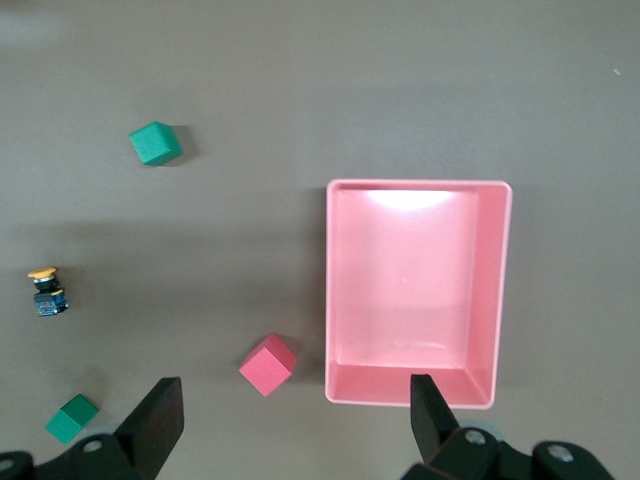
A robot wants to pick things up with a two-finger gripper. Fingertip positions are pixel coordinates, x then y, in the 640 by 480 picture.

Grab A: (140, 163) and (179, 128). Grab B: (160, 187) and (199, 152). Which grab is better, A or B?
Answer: A

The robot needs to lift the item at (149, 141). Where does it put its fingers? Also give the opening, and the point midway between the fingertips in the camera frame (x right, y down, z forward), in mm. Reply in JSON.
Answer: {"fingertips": [[152, 170], [168, 120]], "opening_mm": 81, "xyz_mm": [-255, -151, 605]}

